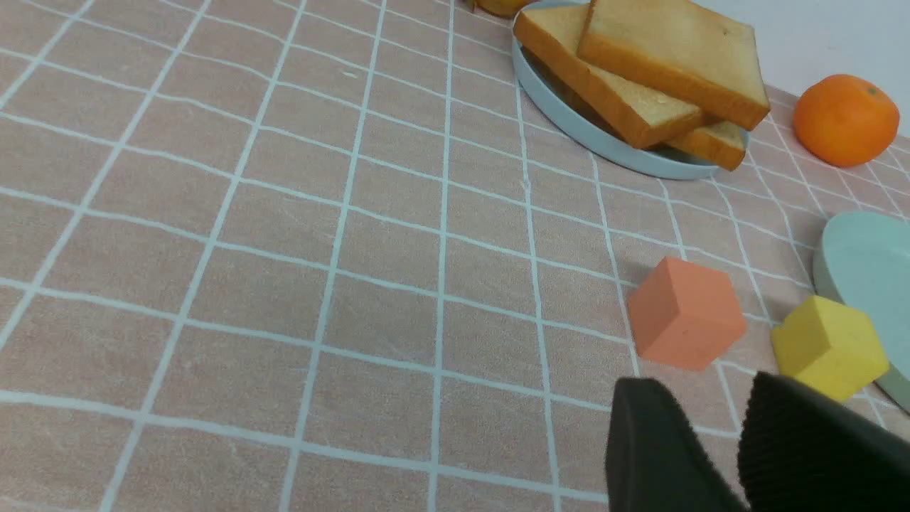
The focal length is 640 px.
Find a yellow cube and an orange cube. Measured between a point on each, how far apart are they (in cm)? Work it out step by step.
Yellow cube: at (829, 346), depth ~ 31.0 cm
Orange cube: at (684, 313), depth ~ 28.2 cm
Gap in the image plane ~ 8.1 cm
Depth gap = 31.0 - 28.2 = 2.8 cm
Straight-line distance = sqrt(gap in the image plane**2 + depth gap**2) = sqrt(8.1**2 + 2.8**2) = 8.6 cm
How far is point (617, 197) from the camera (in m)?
0.40
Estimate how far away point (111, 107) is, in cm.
27.6
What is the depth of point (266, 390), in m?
0.22
